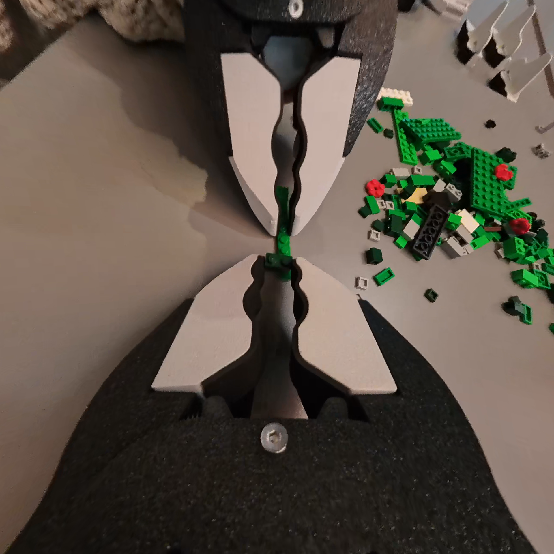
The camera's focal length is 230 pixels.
How far does point (385,3) lie from the point of view of this shot? Tell me briefly.

Close to 9.8 cm.

Tell me how much more distant point (129,215) is than point (213,72). Answer in a sentence.

My estimate is 3.9 cm.

How far is point (416,122) to point (376,343)? Tell me briefly.

About 25.1 cm.

distance from point (475,345) to point (213,72)? Tell me briefly.

approx 24.1 cm

